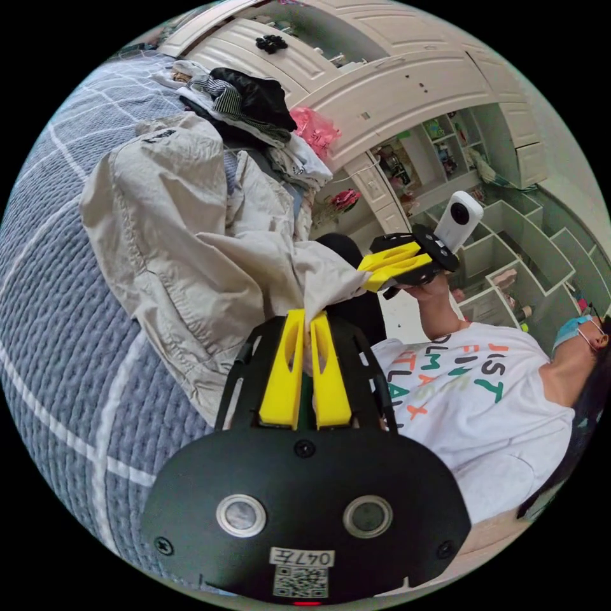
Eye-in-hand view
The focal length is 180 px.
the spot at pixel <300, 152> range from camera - 18.1 in.
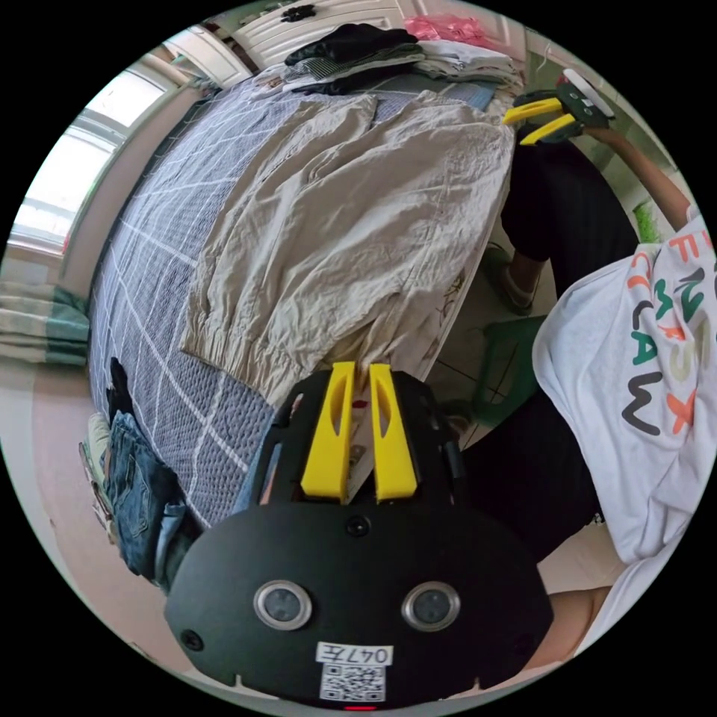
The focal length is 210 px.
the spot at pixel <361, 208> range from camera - 7.1 in.
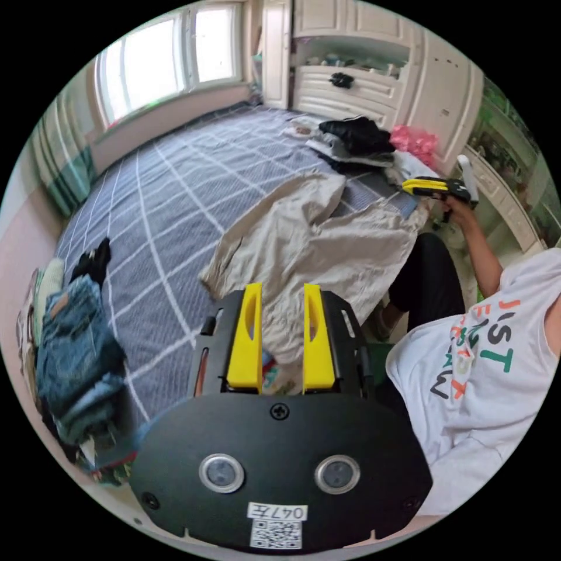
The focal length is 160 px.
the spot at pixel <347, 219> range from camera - 15.9 in.
